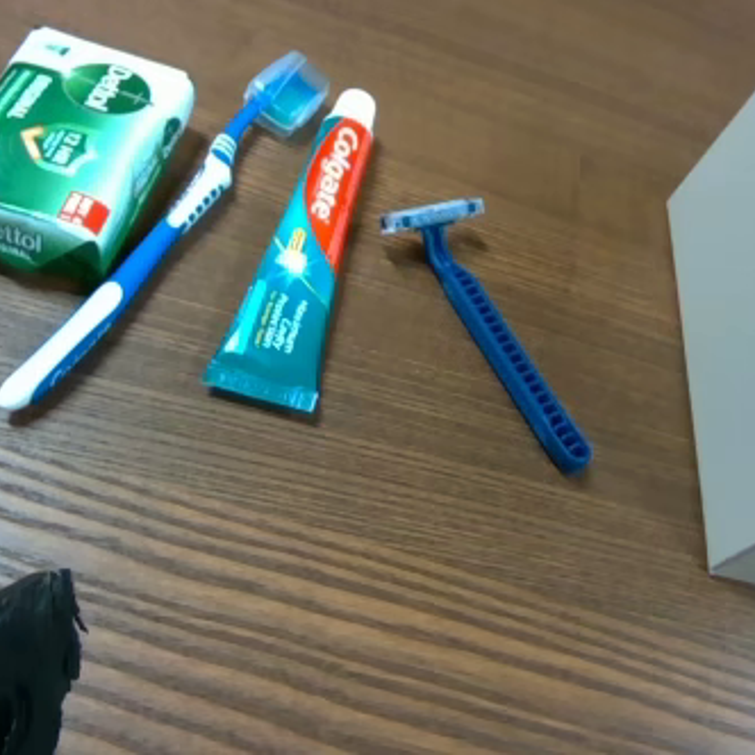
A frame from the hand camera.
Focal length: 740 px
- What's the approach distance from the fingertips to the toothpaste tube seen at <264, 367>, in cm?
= 13.1
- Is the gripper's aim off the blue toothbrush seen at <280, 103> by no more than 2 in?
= no
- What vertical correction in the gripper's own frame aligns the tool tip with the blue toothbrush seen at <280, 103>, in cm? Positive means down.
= -3.0
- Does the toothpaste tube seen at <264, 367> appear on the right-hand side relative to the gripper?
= no
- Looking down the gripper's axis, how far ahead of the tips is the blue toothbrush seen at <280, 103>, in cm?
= 23.7
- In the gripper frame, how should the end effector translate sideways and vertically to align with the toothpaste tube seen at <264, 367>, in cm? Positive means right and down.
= (-5.2, 3.3)
